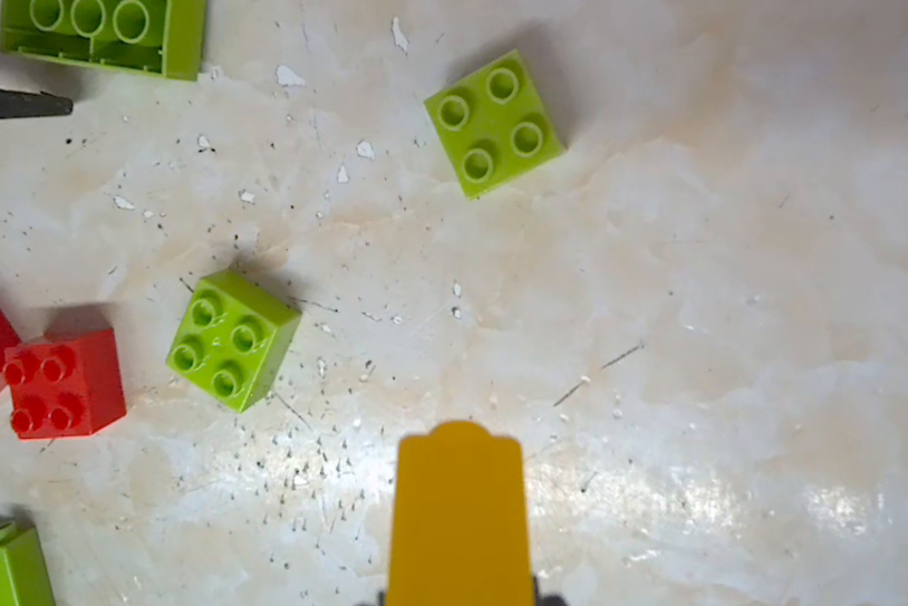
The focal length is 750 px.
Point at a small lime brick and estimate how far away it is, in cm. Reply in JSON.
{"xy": [239, 324], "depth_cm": 24.4}
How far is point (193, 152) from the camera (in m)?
0.27
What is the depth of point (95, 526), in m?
0.29
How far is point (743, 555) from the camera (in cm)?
23.3
